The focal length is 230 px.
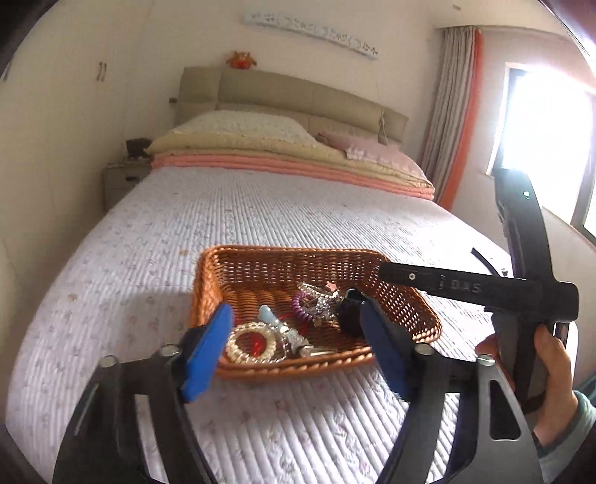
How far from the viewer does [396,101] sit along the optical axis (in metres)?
1.68

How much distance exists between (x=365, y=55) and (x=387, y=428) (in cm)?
223.4

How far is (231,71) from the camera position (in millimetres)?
1191

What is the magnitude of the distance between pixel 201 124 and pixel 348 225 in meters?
0.83

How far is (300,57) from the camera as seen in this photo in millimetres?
1330

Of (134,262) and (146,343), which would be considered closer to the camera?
(146,343)

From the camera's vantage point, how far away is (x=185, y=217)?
1.567 ft

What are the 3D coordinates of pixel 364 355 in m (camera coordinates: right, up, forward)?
(0.061, -0.101, 0.189)

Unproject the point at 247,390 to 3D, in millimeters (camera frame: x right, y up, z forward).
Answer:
(-50, -145, 194)

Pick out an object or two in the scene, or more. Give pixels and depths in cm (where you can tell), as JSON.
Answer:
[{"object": "brown woven basket", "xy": [298, 261], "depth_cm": 32.7}, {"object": "bed", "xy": [261, 209], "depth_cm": 60.6}, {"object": "small pink star", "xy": [330, 287], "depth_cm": 32.5}, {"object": "purple coil band", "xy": [300, 309]}]

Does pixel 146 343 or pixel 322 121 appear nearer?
pixel 146 343

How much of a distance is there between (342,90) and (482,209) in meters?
1.56

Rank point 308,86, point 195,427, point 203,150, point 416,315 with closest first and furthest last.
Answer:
point 195,427
point 416,315
point 203,150
point 308,86

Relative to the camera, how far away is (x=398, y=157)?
52.06 inches

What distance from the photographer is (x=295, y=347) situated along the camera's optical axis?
0.751 feet

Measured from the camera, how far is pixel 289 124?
1.09m

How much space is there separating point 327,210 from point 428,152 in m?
1.94

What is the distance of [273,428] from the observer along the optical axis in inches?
6.39
